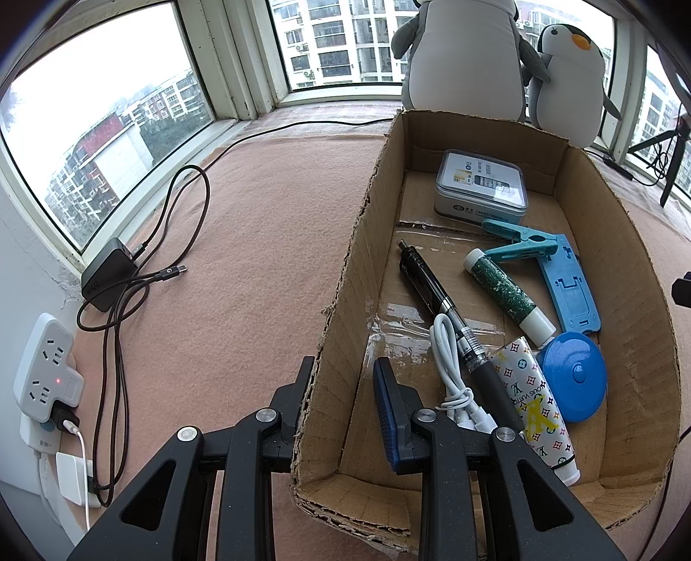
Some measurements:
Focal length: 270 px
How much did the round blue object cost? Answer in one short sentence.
I can't tell its price from the photo.
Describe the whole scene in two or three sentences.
An open box holding small items, including a black pen-like object, a coiled white cable and a round blue object, sits on a pinkish cloth-like surface by some windows. Two penguin plush toys stand behind it, and black cables and a white power strip are on the left. Apartment buildings can be seen outside, and black gripper jaws reach in from the bottom of the view.
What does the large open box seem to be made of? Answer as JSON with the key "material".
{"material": "corrugated cardboard"}
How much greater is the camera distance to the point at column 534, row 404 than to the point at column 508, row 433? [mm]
28 millimeters.
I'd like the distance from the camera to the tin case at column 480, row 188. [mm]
161 millimeters.
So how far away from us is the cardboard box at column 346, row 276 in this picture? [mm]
95 millimeters.
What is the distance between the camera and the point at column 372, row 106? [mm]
369 millimeters.
